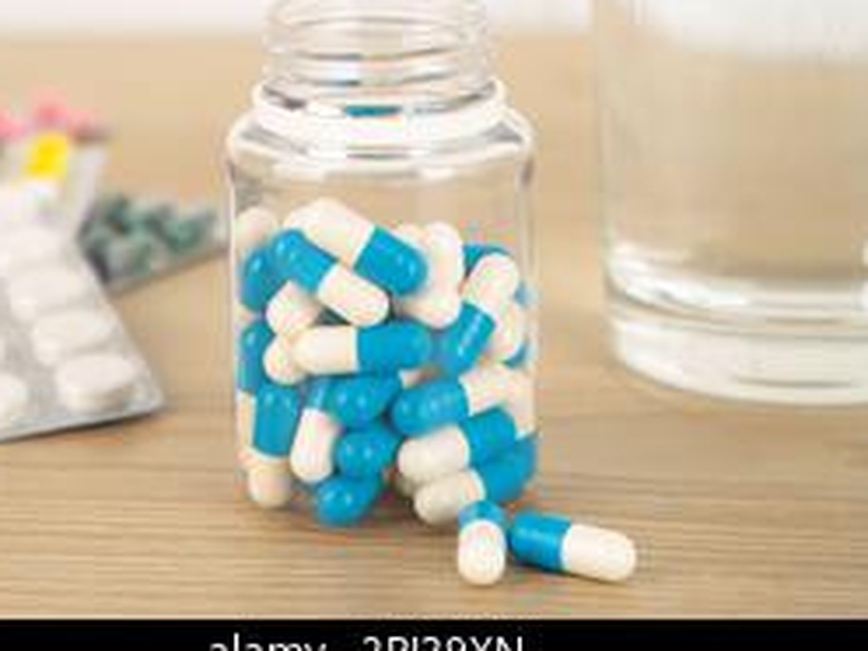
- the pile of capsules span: 3.1 inches
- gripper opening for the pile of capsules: 2.1 inches
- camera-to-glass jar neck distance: 23.5 inches
